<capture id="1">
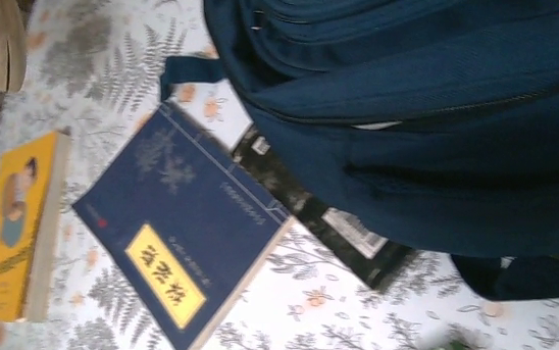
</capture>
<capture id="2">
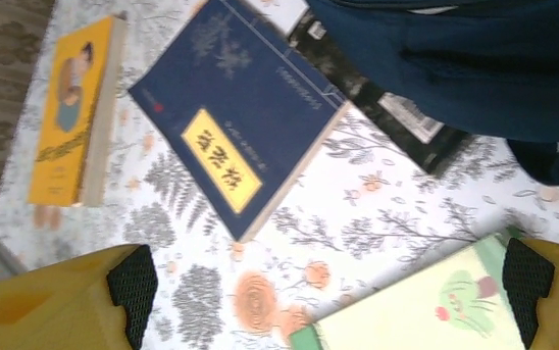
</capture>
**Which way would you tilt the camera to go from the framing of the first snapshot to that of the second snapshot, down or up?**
down

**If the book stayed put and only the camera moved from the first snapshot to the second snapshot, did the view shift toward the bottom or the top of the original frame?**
the bottom

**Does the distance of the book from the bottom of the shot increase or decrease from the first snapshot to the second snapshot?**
increase

